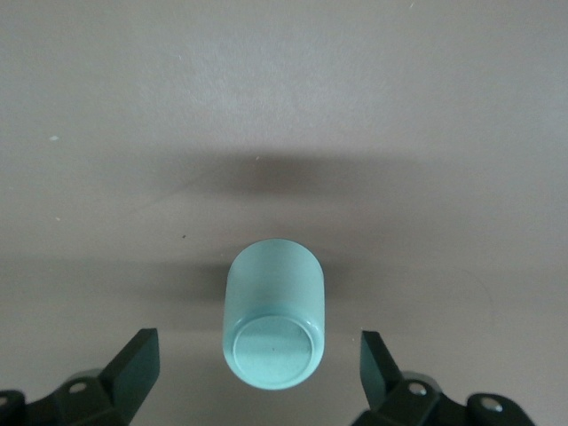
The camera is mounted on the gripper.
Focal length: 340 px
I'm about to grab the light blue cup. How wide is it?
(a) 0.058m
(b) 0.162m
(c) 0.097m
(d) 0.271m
(a)
